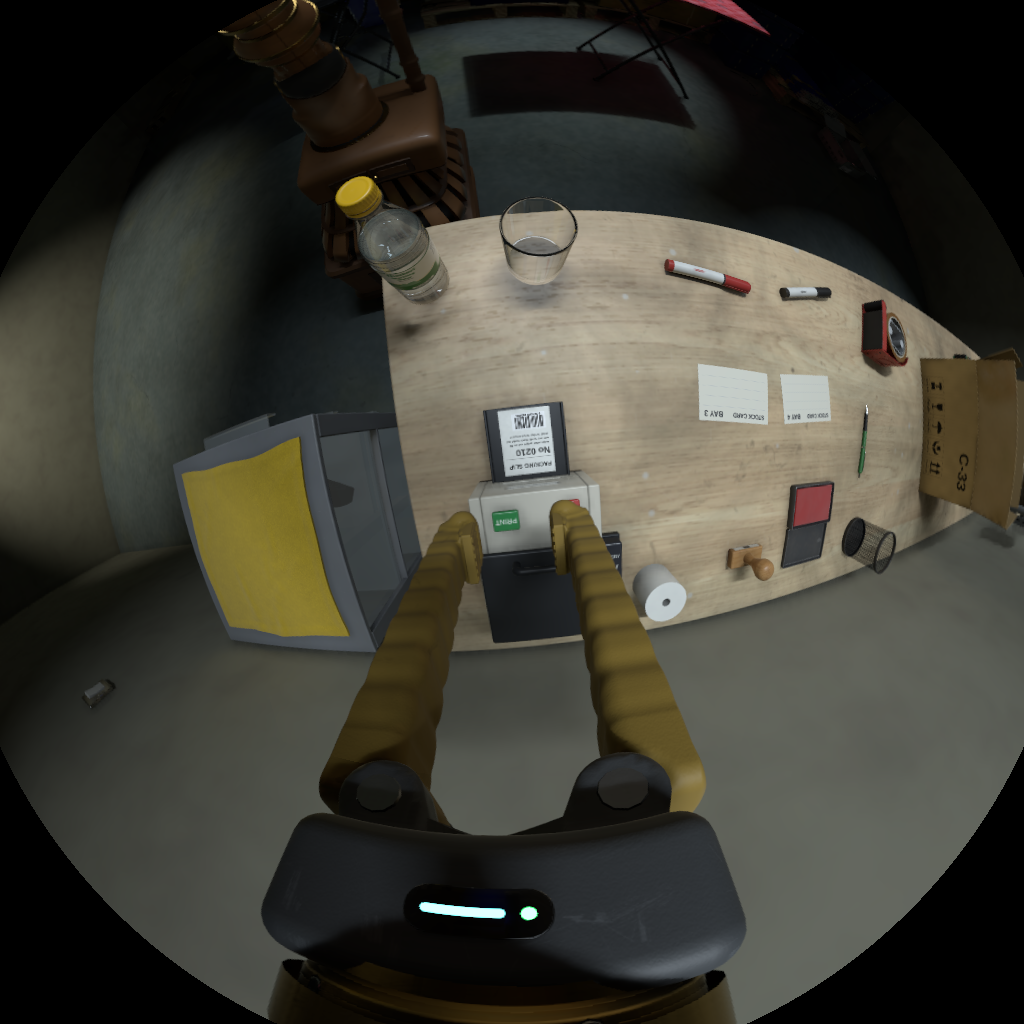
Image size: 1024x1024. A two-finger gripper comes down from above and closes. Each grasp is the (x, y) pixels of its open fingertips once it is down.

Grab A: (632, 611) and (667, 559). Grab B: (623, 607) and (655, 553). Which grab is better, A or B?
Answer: A

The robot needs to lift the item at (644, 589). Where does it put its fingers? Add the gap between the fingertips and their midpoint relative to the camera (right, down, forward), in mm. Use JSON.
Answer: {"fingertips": [[635, 608], [680, 572]], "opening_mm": 80, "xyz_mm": [202, 109, 431]}

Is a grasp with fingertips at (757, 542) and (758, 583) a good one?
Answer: Yes

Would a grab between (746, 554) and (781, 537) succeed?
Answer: No

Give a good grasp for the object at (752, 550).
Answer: [[740, 580], [770, 546]]

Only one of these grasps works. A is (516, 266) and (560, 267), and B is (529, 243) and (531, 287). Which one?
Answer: B

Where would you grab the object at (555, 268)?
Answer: [[496, 257], [574, 261]]

